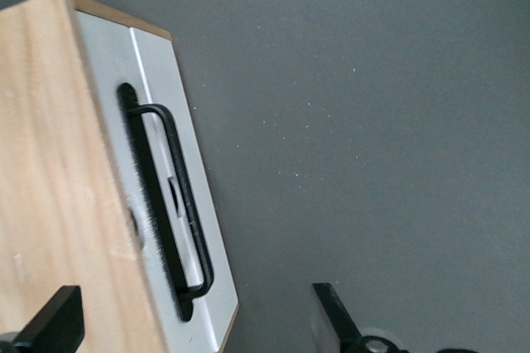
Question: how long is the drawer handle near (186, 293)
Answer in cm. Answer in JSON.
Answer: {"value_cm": 16.3}

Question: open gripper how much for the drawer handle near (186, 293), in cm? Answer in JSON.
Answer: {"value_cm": 3.6}

